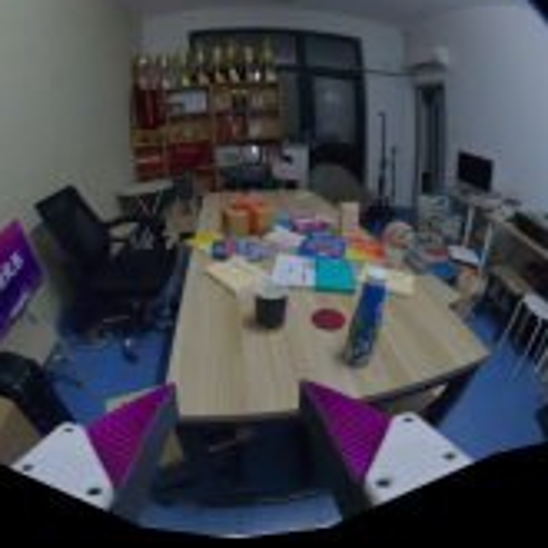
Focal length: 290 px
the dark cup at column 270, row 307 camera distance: 0.672 m
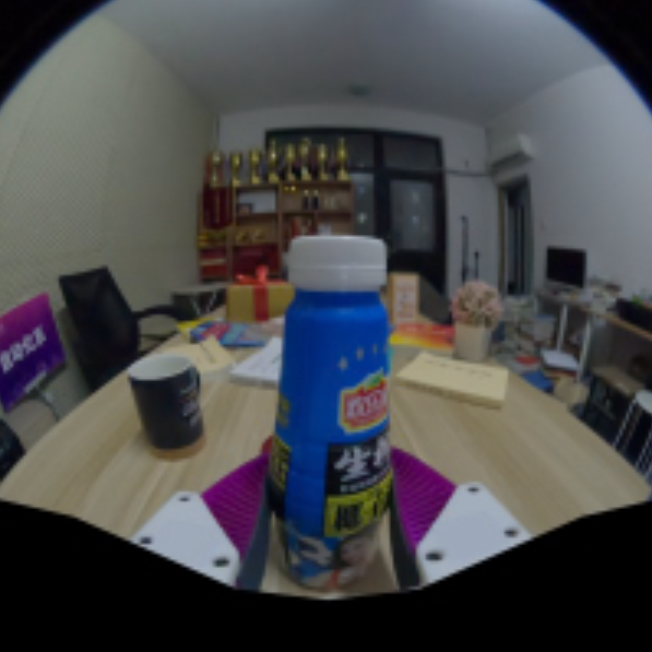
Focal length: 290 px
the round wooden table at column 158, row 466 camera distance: 0.244 m
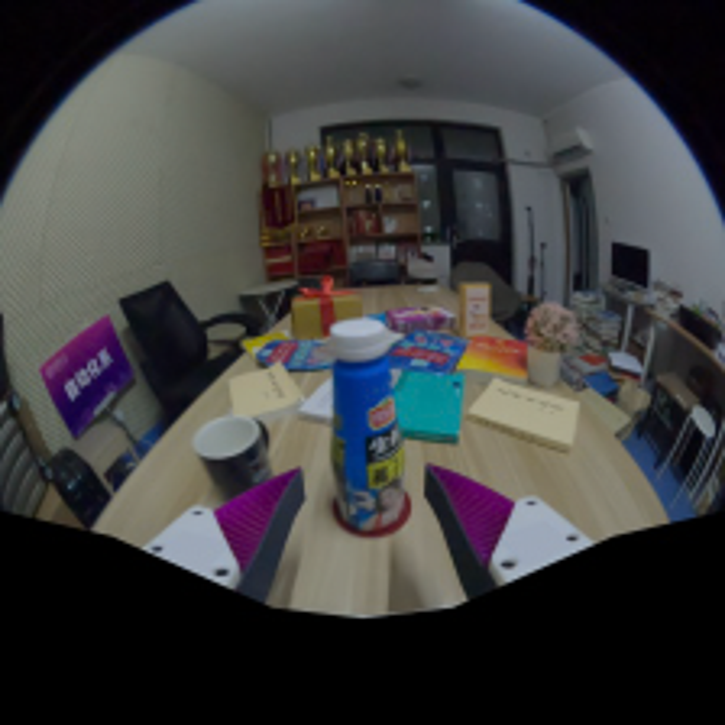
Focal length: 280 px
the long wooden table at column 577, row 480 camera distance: 0.267 m
